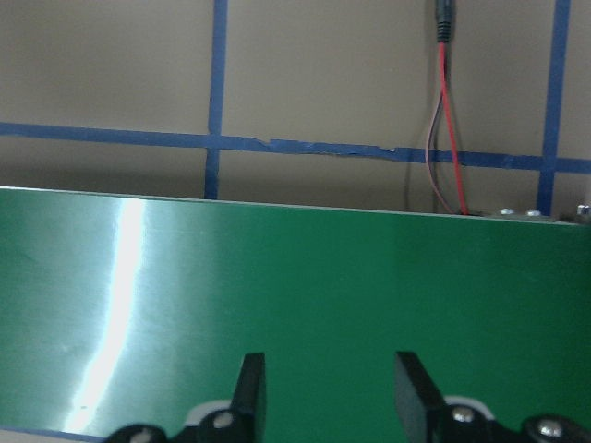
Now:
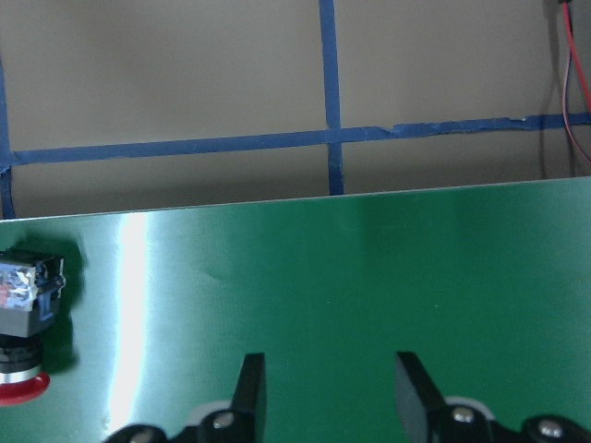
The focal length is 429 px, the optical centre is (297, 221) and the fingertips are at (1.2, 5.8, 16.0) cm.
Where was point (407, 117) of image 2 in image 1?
[284, 133]
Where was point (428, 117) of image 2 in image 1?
[304, 136]
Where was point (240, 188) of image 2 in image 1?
[121, 179]
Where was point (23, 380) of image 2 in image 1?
out of view
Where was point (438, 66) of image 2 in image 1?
[318, 89]
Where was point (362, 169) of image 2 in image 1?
[237, 177]
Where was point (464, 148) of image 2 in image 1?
[333, 169]
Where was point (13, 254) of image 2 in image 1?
out of view
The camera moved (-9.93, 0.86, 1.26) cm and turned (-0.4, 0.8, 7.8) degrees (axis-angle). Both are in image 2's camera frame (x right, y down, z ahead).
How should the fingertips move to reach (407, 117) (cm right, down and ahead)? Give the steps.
Same point in image 1: (284, 133)
Lens distortion: small
With the camera's turn undone = (284, 133) rotated by (0.4, -0.8, -7.8) degrees = (266, 133)
Parallax in x = 266 − 407 = -141 px
Pixels from centre = 266 − 297 = -31 px
Depth = (focal length × move right − pixels from centre × move ahead) ÷ parallax = (429 × (-9.93) − (-31) × 1.26) ÷ (-141) = (-4259.97 − (-39.06)) ÷ (-141) = -4220.91 ÷ (-141) = 29.9 cm
Right of the camera = (x − centre x) × depth ÷ focal length = (407 − 297) × 29.9 ÷ 429 = 7.7 cm
Down from the camera = (y − centre y) × depth ÷ focal length = (117 − 221) × 29.9 ÷ 429 = -7.2 cm
From the fingertips = (right, down, depth) − fingertips = (7.7, -7.2, 29.9) − (1.2, 5.8, 16.0) = (6.5, -13.0, 13.9) cm
Between the fingers? no
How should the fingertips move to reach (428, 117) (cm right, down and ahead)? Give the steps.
Same point in image 1: (304, 136)
Lens distortion: small
With the camera's turn undone = (304, 136) rotated by (0.4, -0.8, -7.8) degrees = (286, 133)
Parallax in x = 286 − 428 = -142 px
Pixels from centre = 286 − 297 = -11 px
Depth = (focal length × move right − pixels from centre × move ahead) ÷ parallax = (429 × (-9.93) − (-11) × 1.26) ÷ (-142) = (-4259.97 − (-13.86)) ÷ (-142) = -4246.11 ÷ (-142) = 29.9 cm
Right of the camera = (x − centre x) × depth ÷ focal length = (428 − 297) × 29.9 ÷ 429 = 9.1 cm
Down from the camera = (y − centre y) × depth ÷ focal length = (117 − 221) × 29.9 ÷ 429 = -7.2 cm
From the fingertips = (right, down, depth) − fingertips = (9.1, -7.2, 29.9) − (1.2, 5.8, 16.0) = (7.9, -13.0, 13.9) cm
Between the fingers? no
